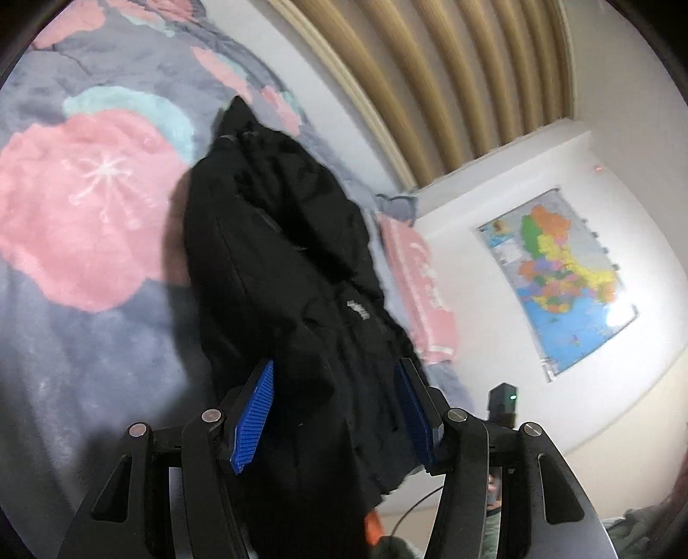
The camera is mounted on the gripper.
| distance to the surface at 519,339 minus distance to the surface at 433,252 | -39.1 centimeters |
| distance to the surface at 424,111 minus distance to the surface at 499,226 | -29.4 centimeters |
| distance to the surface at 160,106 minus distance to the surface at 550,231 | -90.4 centimeters |
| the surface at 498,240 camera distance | 128.4 centimeters |
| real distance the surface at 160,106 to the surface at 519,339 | 149.7 centimeters |
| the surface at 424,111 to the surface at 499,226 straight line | 77.0 centimeters |
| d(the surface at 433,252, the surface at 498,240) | 39.9 centimeters |
